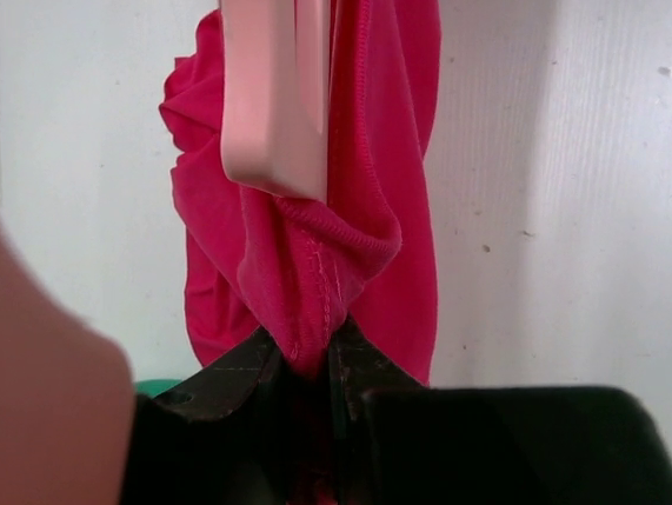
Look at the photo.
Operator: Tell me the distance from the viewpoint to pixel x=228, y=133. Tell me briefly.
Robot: Maybe 79 millimeters.
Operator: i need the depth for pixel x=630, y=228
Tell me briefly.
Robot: Looks like 282 millimeters.
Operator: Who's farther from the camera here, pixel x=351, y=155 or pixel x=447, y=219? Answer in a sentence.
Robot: I'd go with pixel x=447, y=219.
